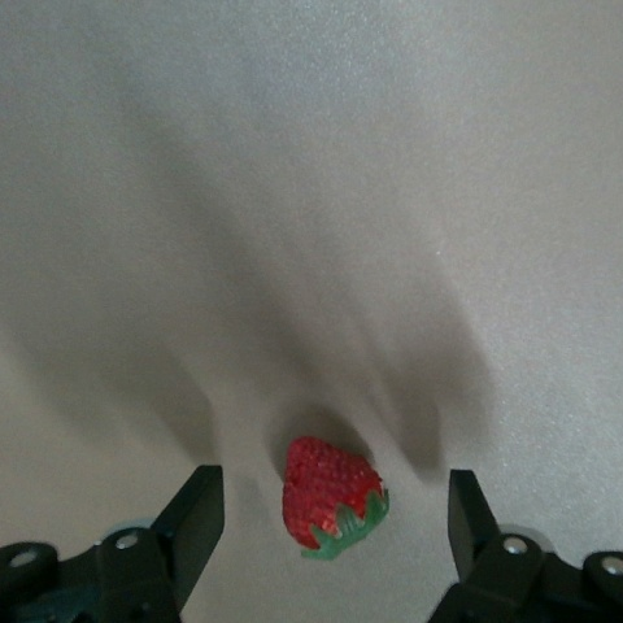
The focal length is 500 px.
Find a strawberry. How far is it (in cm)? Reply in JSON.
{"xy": [335, 499], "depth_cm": 14.3}
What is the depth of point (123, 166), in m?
0.149
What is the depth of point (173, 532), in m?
0.118
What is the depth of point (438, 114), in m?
0.142
